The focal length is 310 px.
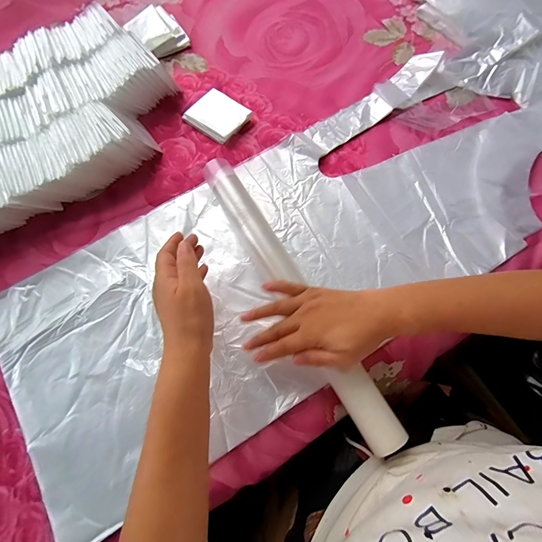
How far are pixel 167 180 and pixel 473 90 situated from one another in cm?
48.1

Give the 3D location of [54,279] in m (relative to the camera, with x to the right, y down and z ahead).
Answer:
(-0.276, 0.011, 0.398)

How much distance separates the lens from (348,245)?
409 millimetres

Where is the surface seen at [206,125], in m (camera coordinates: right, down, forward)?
(-0.095, -0.214, 0.460)

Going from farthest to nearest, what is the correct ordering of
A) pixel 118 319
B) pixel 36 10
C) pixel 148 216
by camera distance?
1. pixel 36 10
2. pixel 148 216
3. pixel 118 319

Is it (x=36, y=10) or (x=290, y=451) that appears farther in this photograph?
(x=36, y=10)

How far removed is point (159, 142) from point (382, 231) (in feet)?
1.144

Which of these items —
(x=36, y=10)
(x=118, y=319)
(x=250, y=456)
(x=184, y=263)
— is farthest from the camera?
(x=36, y=10)

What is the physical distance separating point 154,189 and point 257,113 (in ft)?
0.646

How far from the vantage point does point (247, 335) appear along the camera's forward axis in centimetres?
37.5

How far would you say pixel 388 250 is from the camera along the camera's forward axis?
0.400m

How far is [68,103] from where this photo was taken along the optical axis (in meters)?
0.422

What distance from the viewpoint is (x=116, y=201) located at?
1.434 feet

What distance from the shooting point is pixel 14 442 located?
343 mm

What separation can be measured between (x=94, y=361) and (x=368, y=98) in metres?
0.527

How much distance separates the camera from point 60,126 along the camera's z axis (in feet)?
1.361

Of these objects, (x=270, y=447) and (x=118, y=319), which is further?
(x=118, y=319)

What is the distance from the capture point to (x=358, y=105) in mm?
477

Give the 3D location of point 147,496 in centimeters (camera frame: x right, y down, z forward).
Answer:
(-8.9, 16.3, 22.5)

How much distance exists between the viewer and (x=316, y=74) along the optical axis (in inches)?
19.59

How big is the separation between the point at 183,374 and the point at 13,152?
0.391m

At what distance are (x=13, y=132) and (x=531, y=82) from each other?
0.744 metres

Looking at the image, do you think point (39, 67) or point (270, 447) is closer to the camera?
point (270, 447)
